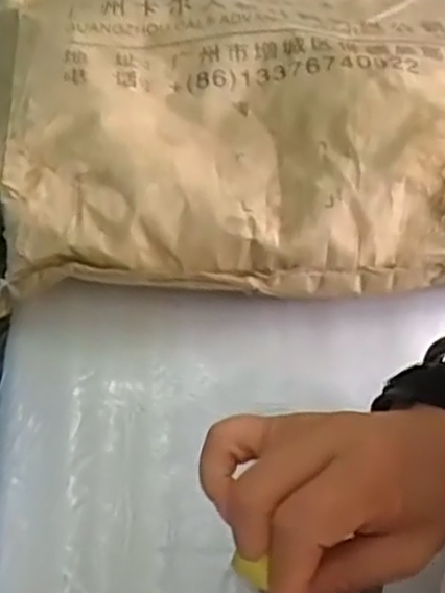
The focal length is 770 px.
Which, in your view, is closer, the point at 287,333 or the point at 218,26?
the point at 287,333

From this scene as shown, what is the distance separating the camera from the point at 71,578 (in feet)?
1.681

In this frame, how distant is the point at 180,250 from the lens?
58.0 cm

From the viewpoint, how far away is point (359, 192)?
592 millimetres

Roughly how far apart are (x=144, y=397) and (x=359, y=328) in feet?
0.594

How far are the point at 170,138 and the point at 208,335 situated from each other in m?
0.163

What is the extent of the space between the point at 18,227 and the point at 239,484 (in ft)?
1.103

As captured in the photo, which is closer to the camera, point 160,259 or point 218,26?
point 160,259

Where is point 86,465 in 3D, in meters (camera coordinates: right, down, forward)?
(-0.098, 0.122, 0.552)

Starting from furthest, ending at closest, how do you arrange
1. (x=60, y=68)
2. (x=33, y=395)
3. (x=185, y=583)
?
(x=60, y=68) → (x=33, y=395) → (x=185, y=583)

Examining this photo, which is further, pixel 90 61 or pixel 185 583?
pixel 90 61

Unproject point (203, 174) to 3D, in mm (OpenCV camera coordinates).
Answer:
(-15, -94, 599)

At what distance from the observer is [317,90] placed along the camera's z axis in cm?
62.5

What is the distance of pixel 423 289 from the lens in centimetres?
61.5

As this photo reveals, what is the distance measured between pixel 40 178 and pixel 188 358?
0.179 meters

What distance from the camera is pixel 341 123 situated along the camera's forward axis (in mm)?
609

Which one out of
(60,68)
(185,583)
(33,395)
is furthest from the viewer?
(60,68)

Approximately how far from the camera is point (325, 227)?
586 millimetres

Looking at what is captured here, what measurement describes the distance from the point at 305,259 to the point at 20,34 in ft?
1.045

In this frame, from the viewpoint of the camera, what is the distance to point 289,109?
62.7 cm

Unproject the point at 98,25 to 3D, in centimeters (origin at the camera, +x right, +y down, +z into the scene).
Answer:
(-10.8, -23.6, 67.5)

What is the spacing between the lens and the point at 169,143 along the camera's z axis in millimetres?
616

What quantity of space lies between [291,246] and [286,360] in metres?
0.088
